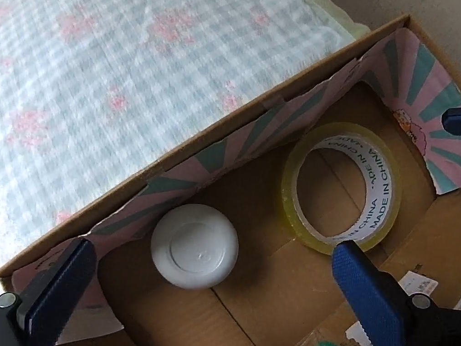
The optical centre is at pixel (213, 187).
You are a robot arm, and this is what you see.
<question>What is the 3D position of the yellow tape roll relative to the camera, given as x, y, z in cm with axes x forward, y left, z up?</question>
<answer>(21.7, -10.5, -2.1)</answer>
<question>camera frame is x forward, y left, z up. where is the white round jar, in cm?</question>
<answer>(16.3, 1.2, -5.0)</answer>
